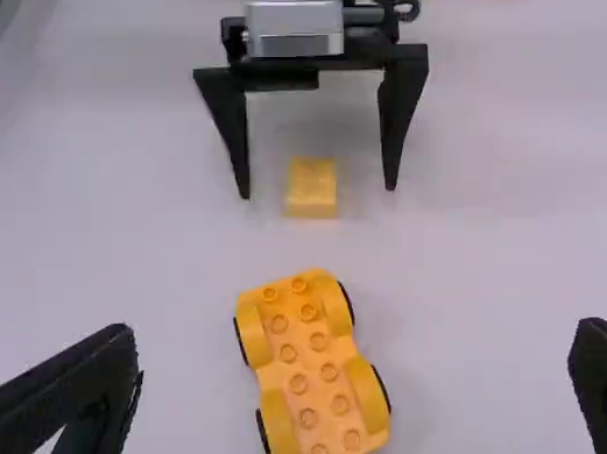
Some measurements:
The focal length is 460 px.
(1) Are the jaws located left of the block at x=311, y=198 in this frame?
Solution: No
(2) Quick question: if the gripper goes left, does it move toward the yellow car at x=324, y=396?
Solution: Yes
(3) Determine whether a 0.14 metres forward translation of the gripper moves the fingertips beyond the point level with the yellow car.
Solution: Yes
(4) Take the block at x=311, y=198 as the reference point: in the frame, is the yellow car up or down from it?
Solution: Down
